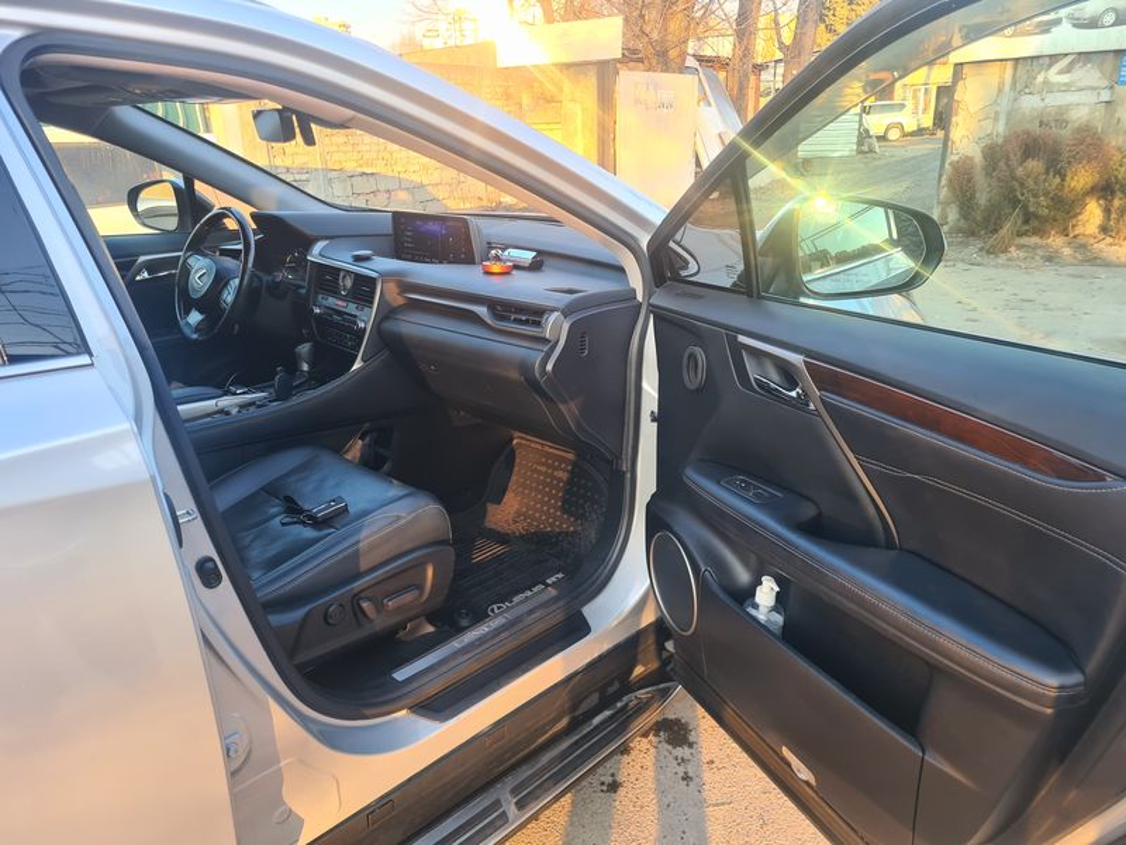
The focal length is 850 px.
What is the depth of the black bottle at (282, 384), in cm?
198.0
